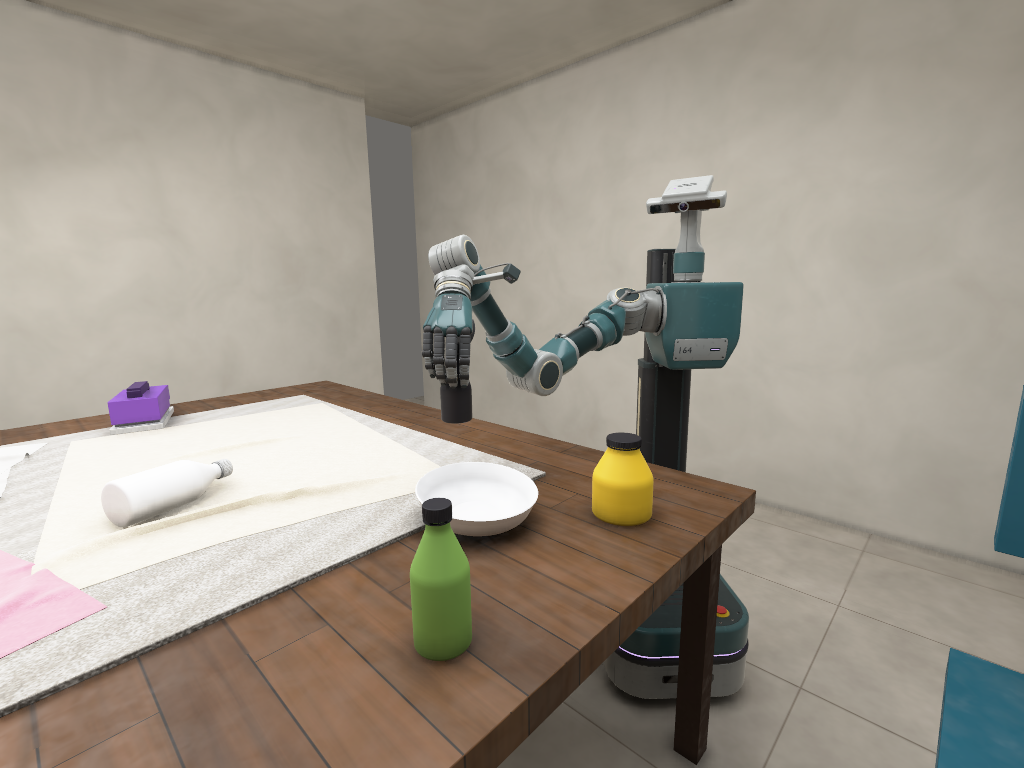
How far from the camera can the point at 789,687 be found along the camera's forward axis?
141.1cm

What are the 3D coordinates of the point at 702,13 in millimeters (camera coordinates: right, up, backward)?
(938, 1825, -2419)

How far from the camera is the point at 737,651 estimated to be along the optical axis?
4.350 feet

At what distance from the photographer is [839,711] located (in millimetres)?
1330

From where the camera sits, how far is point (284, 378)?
3.297 meters

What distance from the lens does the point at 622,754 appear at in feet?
3.994

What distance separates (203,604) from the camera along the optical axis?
65.8 centimetres

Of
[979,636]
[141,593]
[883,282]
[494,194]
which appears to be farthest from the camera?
[494,194]

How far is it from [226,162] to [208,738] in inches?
127.70

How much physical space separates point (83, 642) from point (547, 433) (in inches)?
120.37

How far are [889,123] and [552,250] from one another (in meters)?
1.802

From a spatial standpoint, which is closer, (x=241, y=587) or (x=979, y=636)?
(x=241, y=587)

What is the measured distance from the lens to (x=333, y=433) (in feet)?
4.665

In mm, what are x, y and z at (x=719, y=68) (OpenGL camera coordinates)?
(1015, 1544, -2404)

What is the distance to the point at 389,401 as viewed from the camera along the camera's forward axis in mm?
1859

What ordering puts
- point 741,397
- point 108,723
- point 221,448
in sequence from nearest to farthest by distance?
point 108,723 < point 221,448 < point 741,397

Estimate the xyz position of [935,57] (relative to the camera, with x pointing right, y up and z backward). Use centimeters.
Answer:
(162.0, 124.9, -188.0)

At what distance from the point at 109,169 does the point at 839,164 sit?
138.37 inches

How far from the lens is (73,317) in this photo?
2.494 m

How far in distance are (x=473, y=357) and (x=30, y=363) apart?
2.582 m

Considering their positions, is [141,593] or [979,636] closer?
[141,593]

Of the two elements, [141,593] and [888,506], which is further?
[888,506]

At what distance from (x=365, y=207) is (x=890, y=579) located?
365.1 centimetres
